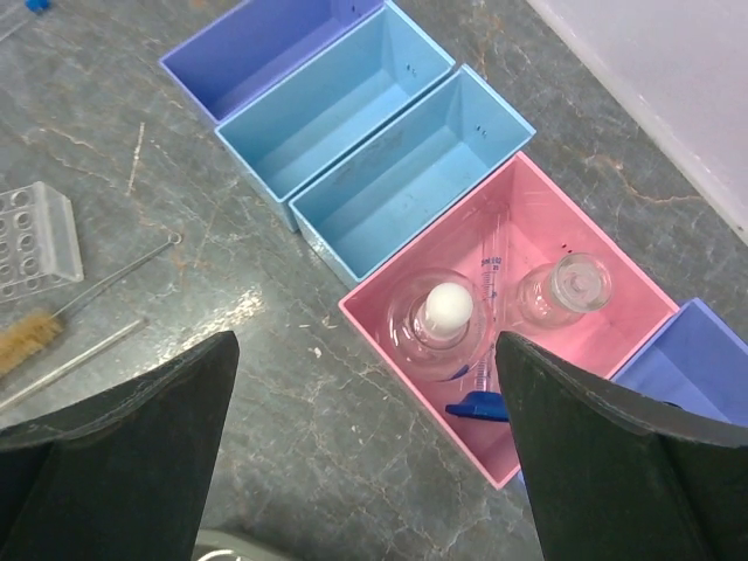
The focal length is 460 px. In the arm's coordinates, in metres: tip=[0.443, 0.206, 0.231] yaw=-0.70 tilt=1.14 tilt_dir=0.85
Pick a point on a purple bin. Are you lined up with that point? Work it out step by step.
Purple bin: pixel (263, 40)
Spot straight below the gripper: (357, 382)
Gap right in the picture ≈ -0.081 m
Gap up in the picture ≈ 0.282 m
Picture right, in the arm's axes = (cos(yaw), sin(yaw)) = (cos(-0.70), sin(-0.70)) = (0.765, -0.644)
Picture up, in the arm's axes = (-sin(yaw), cos(yaw)) = (0.644, 0.765)
Move = gap right · picture right + gap up · picture up = -0.081 · (0.765, -0.644) + 0.282 · (0.644, 0.765) = (0.120, 0.268) m
Goal = tip + move = (0.443, 0.206) + (0.120, 0.268) = (0.563, 0.474) m
Distance to move = √(0.120² + 0.268²) = 0.294 m
Lined up (within 0.02 m)? 0.294 ≥ 0.02, so no
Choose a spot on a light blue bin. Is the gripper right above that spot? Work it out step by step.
Light blue bin: pixel (320, 111)
Spot straight below the gripper: (357, 382)
Gap right in the picture ≈ -0.032 m
Gap up in the picture ≈ 0.229 m
Picture right, in the arm's axes = (cos(yaw), sin(yaw)) = (cos(-0.70), sin(-0.70)) = (0.765, -0.644)
Picture up, in the arm's axes = (-sin(yaw), cos(yaw)) = (0.644, 0.765)
Move = gap right · picture right + gap up · picture up = -0.032 · (0.765, -0.644) + 0.229 · (0.644, 0.765) = (0.123, 0.196) m
Goal = tip + move = (0.443, 0.206) + (0.123, 0.196) = (0.566, 0.402) m
Distance to move = √(0.123² + 0.196²) = 0.231 m
Lined up (within 0.02 m)? 0.231 ≥ 0.02, so no
